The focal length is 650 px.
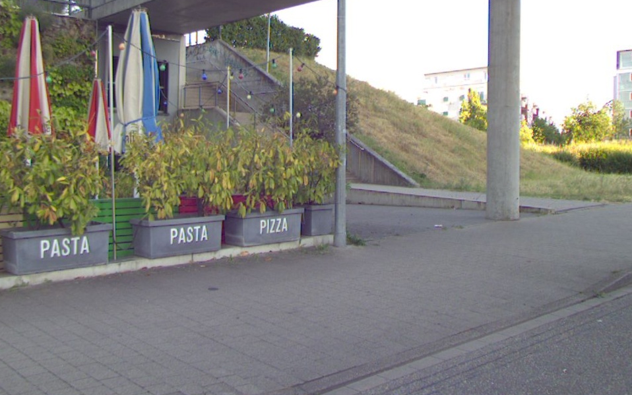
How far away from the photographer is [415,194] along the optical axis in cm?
1621

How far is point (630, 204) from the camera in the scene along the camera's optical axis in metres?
15.1

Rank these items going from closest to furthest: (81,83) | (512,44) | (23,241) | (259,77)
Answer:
(23,241) → (512,44) → (81,83) → (259,77)

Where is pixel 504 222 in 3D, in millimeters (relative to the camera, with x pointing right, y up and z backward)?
(3260, -409, -11677)

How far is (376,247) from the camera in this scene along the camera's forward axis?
29.1ft

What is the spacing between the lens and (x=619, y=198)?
1670 centimetres

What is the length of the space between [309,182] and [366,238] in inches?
46.7

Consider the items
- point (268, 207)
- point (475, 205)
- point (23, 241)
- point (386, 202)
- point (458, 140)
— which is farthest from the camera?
point (458, 140)

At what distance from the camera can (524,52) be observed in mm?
12680

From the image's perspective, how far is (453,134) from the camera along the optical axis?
29077mm

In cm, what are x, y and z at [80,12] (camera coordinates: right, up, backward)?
(-812, 613, -2177)

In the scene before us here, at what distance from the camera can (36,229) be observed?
6.29 metres

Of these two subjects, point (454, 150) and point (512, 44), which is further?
point (454, 150)

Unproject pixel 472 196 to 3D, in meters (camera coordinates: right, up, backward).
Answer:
(3.85, 0.06, -16.44)

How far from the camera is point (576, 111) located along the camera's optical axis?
73828mm

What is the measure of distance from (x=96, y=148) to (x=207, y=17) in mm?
15436

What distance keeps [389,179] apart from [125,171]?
564 inches

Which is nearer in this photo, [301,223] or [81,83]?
[301,223]

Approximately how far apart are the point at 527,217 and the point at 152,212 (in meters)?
7.84

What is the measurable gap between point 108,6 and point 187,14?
256cm

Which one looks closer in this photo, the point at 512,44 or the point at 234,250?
the point at 234,250

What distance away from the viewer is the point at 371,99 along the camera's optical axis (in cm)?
2857

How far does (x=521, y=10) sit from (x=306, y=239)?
21.6 feet
